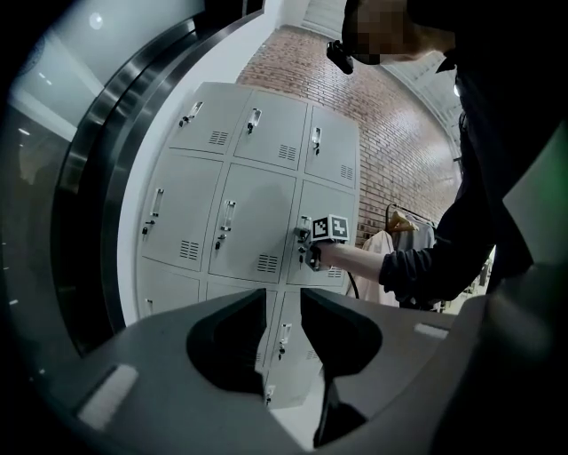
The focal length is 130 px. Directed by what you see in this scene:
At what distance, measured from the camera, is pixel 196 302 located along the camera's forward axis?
412 mm

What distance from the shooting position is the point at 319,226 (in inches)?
15.10

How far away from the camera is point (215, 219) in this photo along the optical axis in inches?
17.52

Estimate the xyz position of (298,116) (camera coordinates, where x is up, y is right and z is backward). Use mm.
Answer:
(521, 68, -534)

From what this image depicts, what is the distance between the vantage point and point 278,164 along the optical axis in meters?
0.503

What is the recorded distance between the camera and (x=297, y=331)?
49.1 cm

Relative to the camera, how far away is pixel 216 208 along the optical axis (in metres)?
0.447

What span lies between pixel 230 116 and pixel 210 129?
10.3 centimetres

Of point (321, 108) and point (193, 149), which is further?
point (321, 108)

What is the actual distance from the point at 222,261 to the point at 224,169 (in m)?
0.341

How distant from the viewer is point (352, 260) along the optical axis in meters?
0.337

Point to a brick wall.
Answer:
(391, 115)

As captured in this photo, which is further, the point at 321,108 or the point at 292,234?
the point at 321,108

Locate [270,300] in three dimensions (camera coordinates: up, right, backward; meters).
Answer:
(-0.287, -0.054, -0.474)

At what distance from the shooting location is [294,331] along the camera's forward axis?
1.601 ft

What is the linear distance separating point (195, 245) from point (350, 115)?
1790 mm

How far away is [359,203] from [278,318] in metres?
1.089
